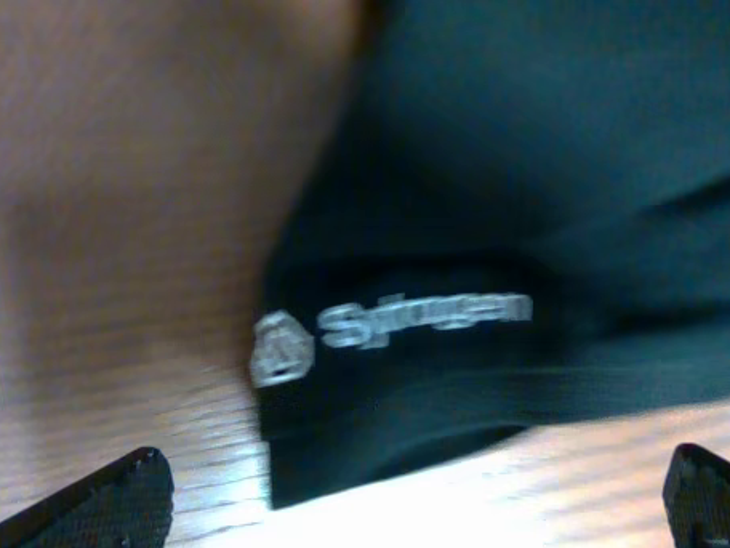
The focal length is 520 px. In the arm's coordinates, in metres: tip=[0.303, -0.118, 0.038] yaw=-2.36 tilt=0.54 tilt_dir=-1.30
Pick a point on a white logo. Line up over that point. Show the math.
White logo: at (282, 354)
Spot straight below the gripper: (367, 429)
Gap right in the image: about -0.020 m
Gap up in the image: about 0.018 m
Image right, in the arm's axes = (cos(yaw), sin(yaw)) = (cos(-2.36), sin(-2.36)) = (-0.710, -0.704)
Image up, in the arm's axes = (-sin(yaw), cos(yaw)) = (0.704, -0.710)
Move = gap right * image right + gap up * image up = -0.020 * (-0.710, -0.704) + 0.018 * (0.704, -0.710) = (0.027, 0.001) m
Goal = tip + move = (0.303, -0.118) + (0.027, 0.001) = (0.330, -0.117) m
Length of the move = sqrt(0.027^2 + 0.001^2) = 0.027 m
Lined up already (within 0.02 m)? 0.027 >= 0.02, so no
